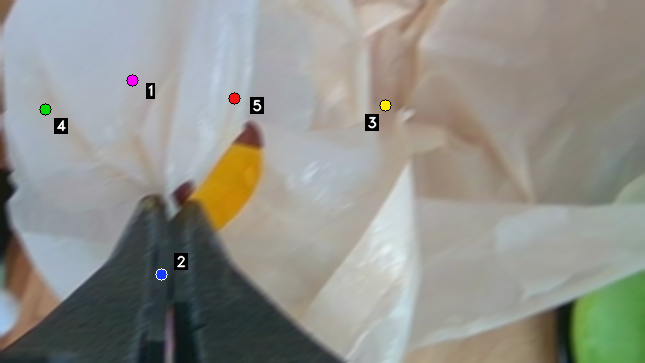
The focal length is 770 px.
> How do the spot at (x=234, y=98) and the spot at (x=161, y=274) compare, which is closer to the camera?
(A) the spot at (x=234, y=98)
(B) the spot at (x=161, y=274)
B
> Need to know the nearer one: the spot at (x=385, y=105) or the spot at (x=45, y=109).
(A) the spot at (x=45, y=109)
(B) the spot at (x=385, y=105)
A
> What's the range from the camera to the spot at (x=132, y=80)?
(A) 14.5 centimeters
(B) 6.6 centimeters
A
